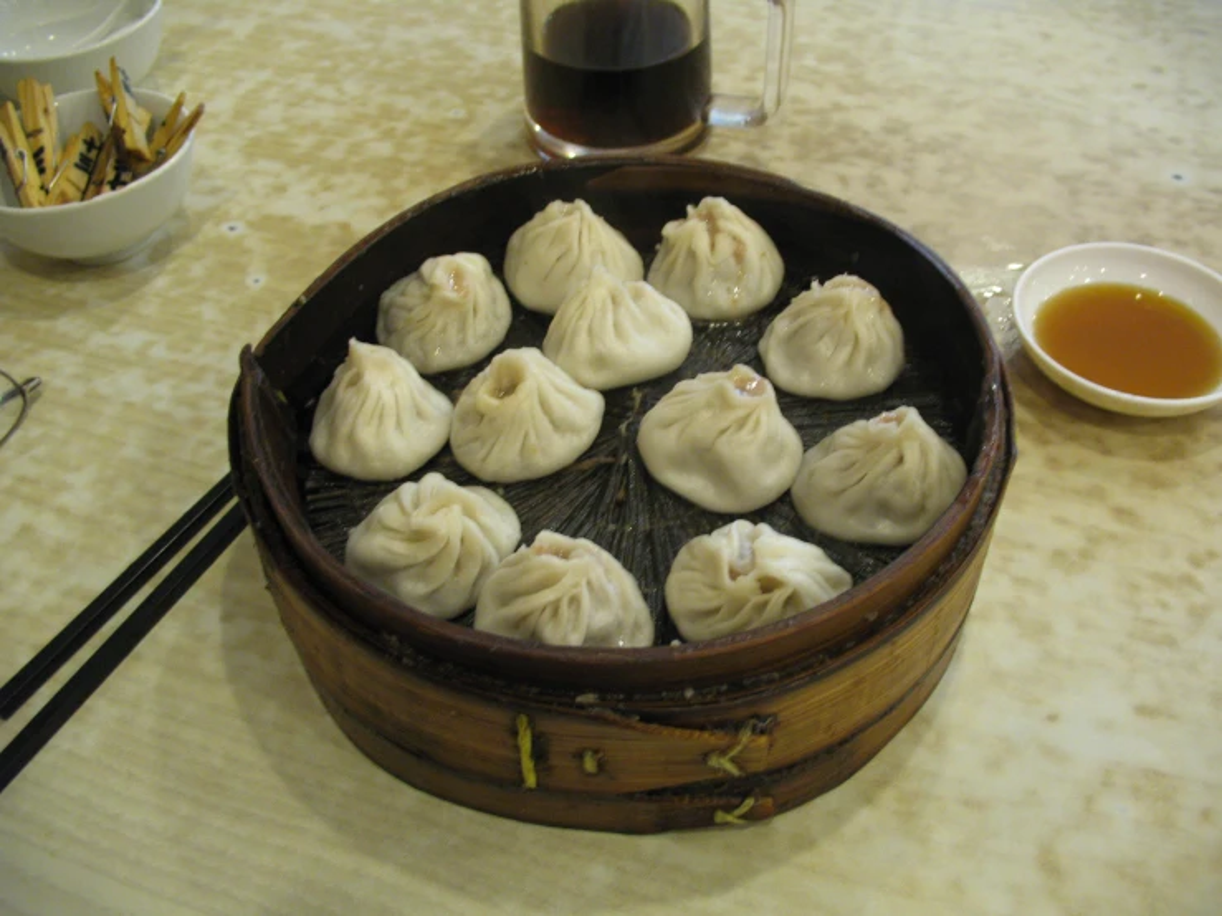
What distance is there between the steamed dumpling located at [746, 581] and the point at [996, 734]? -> ~10.9 centimetres
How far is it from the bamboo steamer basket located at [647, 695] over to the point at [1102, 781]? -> ~16.0 centimetres
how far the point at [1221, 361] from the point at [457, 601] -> ~30.7 centimetres
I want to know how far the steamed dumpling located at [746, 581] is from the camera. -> ~42.3 centimetres
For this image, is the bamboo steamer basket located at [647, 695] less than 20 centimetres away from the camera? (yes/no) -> no
